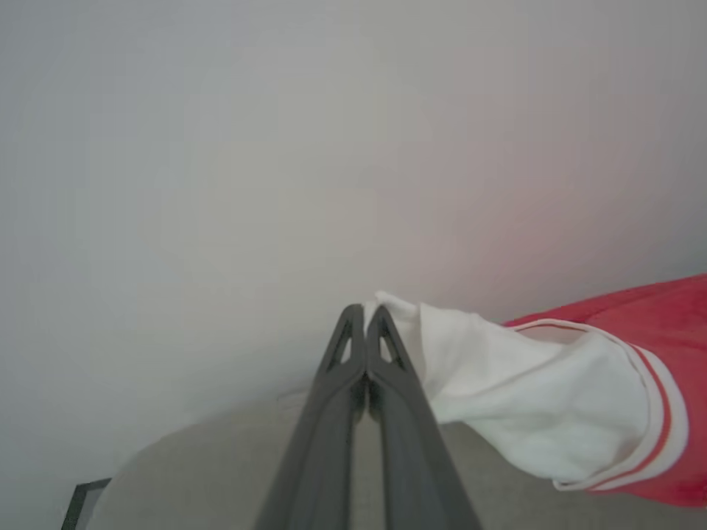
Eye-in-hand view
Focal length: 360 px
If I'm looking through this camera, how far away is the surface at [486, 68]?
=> approx. 25 centimetres
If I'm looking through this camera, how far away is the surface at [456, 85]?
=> approx. 26 centimetres
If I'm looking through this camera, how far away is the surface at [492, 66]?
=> approx. 25 centimetres
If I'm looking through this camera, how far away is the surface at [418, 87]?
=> approx. 26 centimetres
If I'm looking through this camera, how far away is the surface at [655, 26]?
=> approx. 23 centimetres
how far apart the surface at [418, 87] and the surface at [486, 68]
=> approx. 5 centimetres
